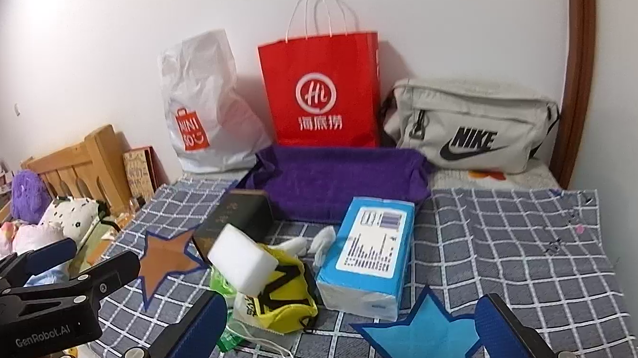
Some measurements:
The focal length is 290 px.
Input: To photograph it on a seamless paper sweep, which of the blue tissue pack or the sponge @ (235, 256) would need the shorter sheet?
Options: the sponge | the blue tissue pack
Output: the sponge
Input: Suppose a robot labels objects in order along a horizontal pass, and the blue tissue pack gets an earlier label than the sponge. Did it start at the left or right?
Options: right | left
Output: right
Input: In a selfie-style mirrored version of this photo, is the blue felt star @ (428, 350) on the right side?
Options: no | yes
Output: no
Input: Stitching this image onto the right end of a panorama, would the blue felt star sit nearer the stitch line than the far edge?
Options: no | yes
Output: no
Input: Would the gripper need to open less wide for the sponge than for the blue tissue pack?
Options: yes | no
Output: yes
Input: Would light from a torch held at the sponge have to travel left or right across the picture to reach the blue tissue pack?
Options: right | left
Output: right
